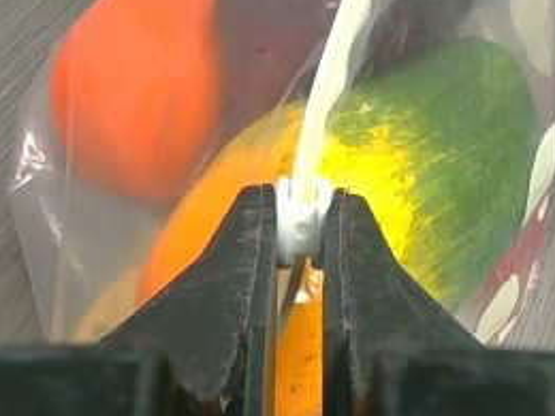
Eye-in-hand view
From the look of it, point <308, 188> is 140 mm from the camera.
Looking through the camera, point <233, 295> is about 98 mm away.
Between point <11, 67> and point <289, 233>, the more distant from the lens is point <11, 67>.
The distance between the camera and point <470, 56> comes out to 190 mm.
The camera is separated from point <41, 365> by 36 mm.
Point <498, 33> has a depth from the camera of 196 mm.
Point <470, 56> lies at a distance from point <41, 365> of about 168 mm.
